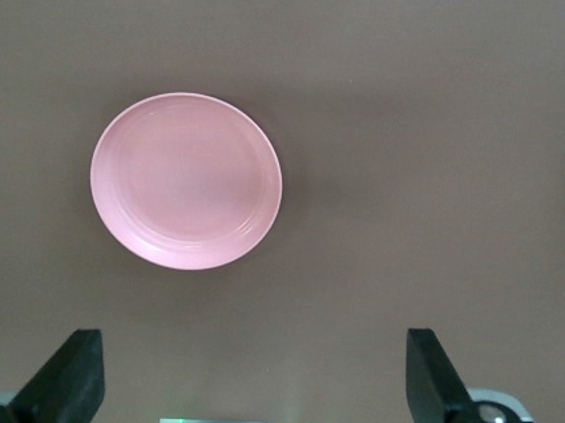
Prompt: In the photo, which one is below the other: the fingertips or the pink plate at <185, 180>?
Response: The fingertips appear below the pink plate at <185, 180> in the photo.

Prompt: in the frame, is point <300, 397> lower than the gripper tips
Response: Yes.

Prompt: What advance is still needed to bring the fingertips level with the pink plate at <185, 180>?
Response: Approx. 0.396m.

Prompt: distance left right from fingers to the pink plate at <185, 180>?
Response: 0.102m left or so.

